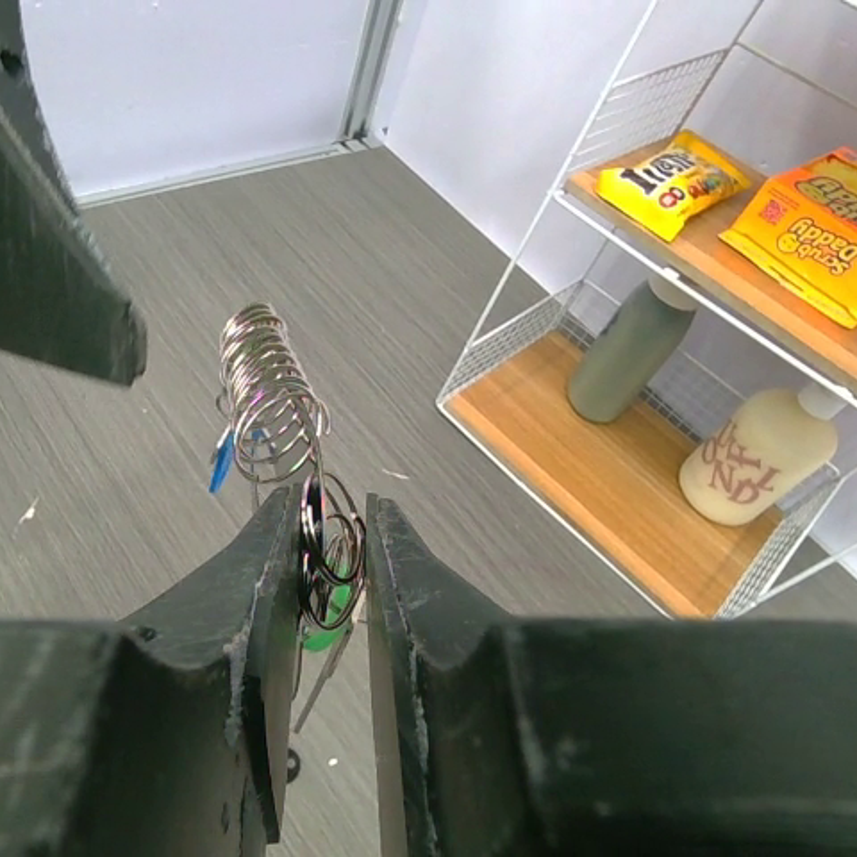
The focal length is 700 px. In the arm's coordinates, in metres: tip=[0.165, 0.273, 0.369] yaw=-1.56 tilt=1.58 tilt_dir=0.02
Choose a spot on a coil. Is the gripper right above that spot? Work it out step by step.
Coil: pixel (277, 418)
Where the gripper would land: (225, 833)
Error right in the image ≈ -0.014 m (as if seen from straight overhead; perspective puts the point's pixel right of the landing spot)
Error up in the image ≈ 0.021 m
Image right, in the arm's axes = (cos(yaw), sin(yaw)) = (cos(-1.56), sin(-1.56)) = (0.011, -1.000)
Image up, in the arm's axes = (-sin(yaw), cos(yaw)) = (1.000, 0.011)
Move = error right · image right + error up · image up = -0.014 · (0.011, -1.000) + 0.021 · (1.000, 0.011) = (0.021, 0.014) m
Goal = tip + move = (0.165, 0.273) + (0.021, 0.014) = (0.186, 0.287) m
Distance to move = √(0.021² + 0.014²) = 0.025 m
Lined up (within 0.02 m)? 0.025 ≥ 0.02, so no
